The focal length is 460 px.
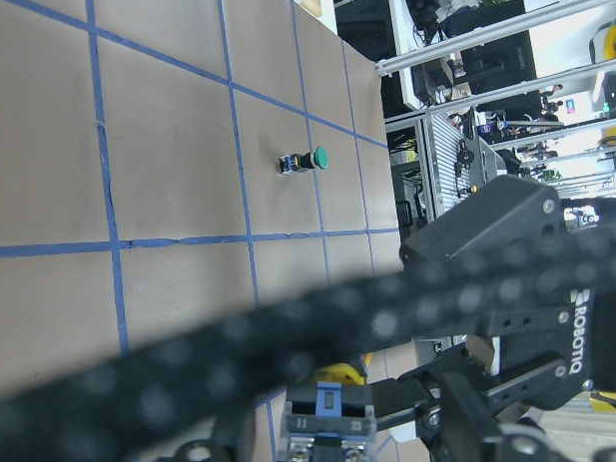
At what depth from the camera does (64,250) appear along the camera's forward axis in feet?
1.459

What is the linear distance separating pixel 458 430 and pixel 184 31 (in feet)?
2.107

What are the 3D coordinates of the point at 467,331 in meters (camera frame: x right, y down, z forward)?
(0.059, 0.038, 0.172)

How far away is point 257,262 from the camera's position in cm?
71.2

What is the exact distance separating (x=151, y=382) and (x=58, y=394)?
0.023 metres

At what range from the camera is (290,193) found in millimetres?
826

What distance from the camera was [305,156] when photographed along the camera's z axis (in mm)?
784

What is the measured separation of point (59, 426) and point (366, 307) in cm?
9.3

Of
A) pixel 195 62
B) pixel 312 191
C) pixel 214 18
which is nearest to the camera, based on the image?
pixel 195 62

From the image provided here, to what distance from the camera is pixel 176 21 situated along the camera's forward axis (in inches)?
24.52

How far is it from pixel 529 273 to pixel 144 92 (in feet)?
1.676

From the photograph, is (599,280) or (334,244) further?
(334,244)

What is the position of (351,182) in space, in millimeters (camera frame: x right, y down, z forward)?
(102, -114, 1070)

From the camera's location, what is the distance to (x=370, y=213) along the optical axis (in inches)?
45.05

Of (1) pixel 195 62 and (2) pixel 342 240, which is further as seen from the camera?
(2) pixel 342 240

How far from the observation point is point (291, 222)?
32.03 inches

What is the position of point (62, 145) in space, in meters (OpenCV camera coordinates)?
(-0.243, -0.085, 0.457)

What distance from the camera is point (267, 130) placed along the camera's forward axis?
2.580ft

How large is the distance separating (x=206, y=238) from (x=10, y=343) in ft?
0.881

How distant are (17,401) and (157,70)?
0.539 metres

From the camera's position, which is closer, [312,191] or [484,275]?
[484,275]

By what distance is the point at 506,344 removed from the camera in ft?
0.611

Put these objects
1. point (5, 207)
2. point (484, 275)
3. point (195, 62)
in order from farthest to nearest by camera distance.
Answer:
point (195, 62) → point (5, 207) → point (484, 275)
